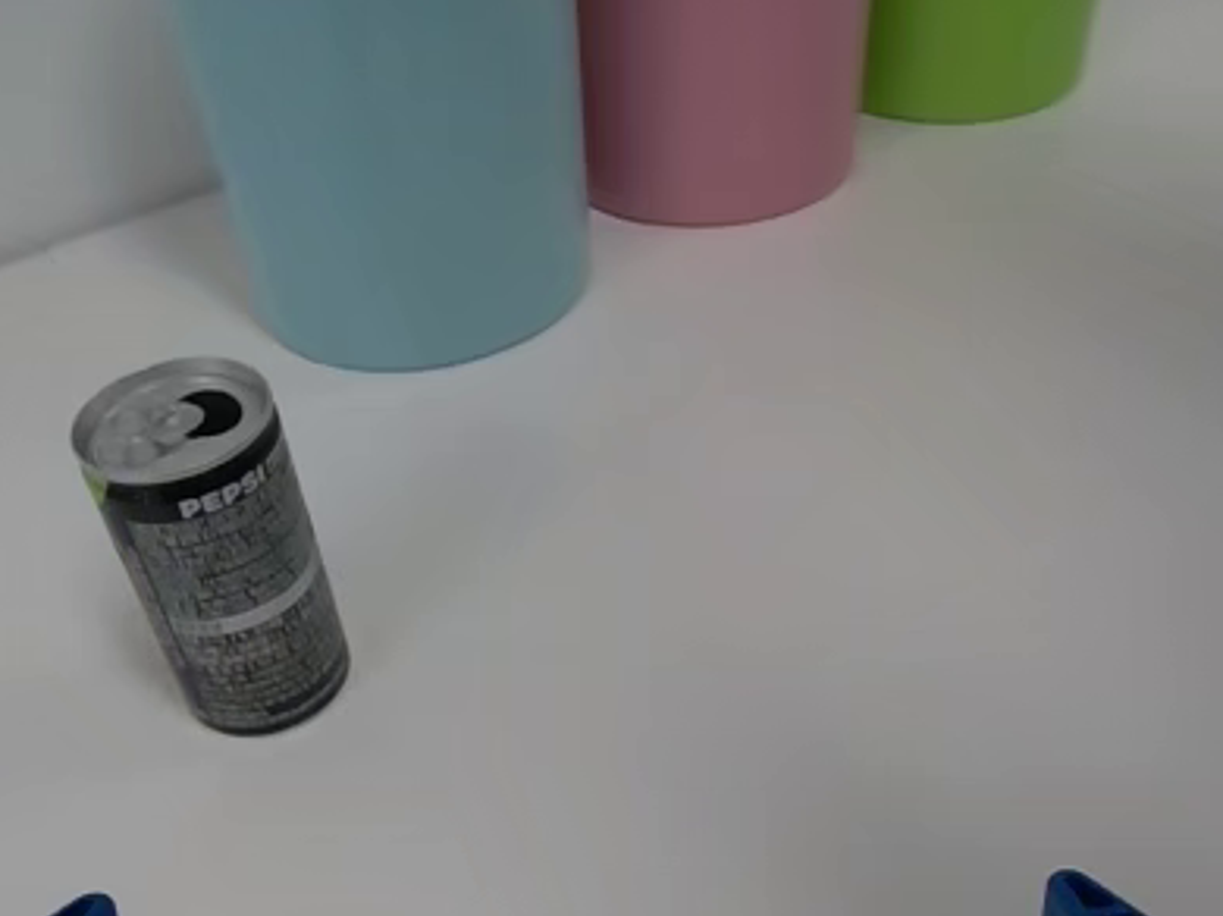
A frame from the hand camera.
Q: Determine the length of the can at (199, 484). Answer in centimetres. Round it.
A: ~11 centimetres
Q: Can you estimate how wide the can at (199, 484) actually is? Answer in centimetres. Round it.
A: ~5 centimetres
